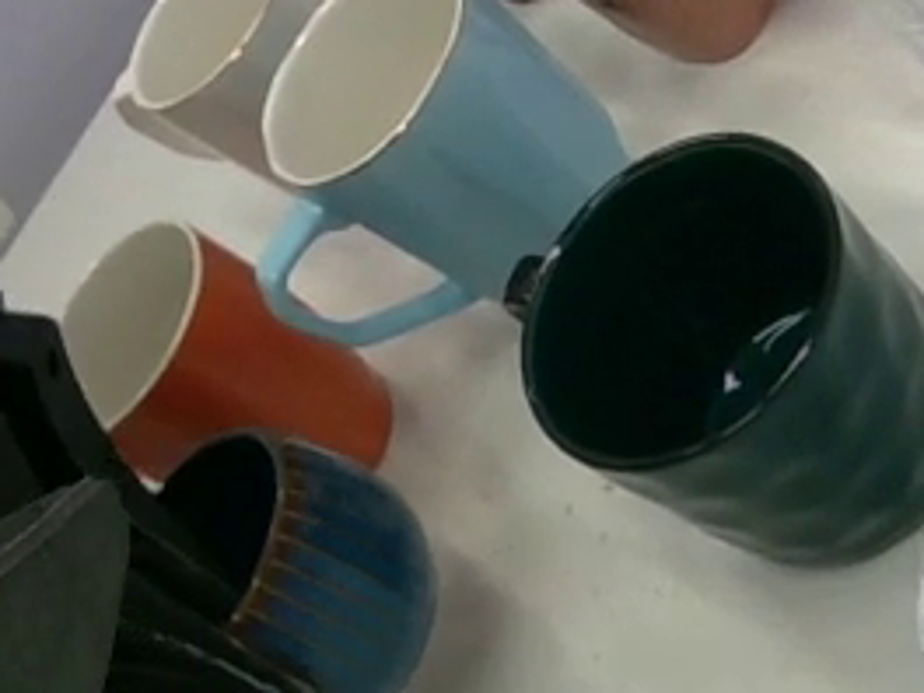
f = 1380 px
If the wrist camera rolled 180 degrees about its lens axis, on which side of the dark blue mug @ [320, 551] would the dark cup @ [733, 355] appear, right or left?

left

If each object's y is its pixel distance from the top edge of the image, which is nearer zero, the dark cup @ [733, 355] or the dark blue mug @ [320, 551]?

the dark cup

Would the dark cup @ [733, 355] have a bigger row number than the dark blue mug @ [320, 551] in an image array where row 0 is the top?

no

